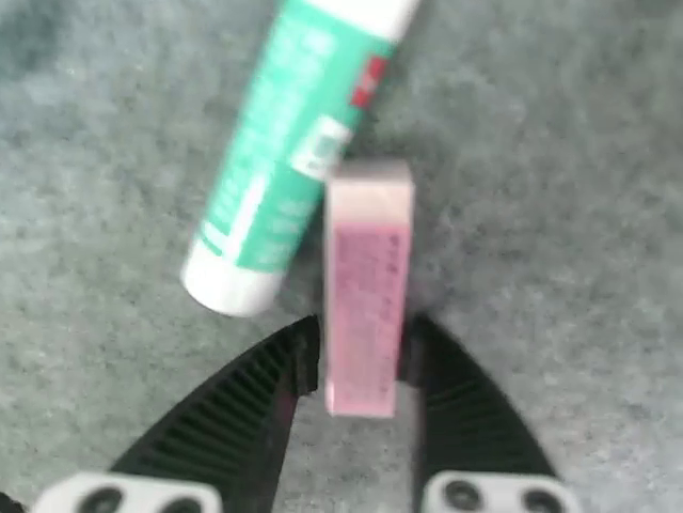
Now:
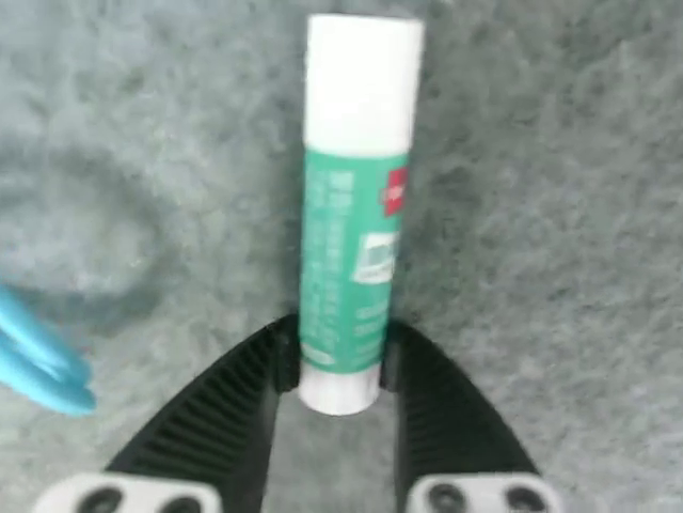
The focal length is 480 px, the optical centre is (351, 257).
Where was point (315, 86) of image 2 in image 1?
out of view
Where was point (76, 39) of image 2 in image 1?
out of view
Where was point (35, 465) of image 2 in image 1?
out of view
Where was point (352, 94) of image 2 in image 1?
out of view
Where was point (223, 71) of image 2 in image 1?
out of view
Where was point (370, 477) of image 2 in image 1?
hidden
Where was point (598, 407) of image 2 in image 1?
[525, 387]
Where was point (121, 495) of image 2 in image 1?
on the gripper
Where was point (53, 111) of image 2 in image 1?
out of view
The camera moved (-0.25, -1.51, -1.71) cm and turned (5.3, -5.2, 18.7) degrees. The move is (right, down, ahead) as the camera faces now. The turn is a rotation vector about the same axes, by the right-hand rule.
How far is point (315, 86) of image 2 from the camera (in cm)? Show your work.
In image 1: out of view, so can't triangulate
Depth ≈ 8.6 cm
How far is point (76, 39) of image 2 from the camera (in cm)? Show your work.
In image 1: out of view, so can't triangulate
Depth ≈ 9.9 cm
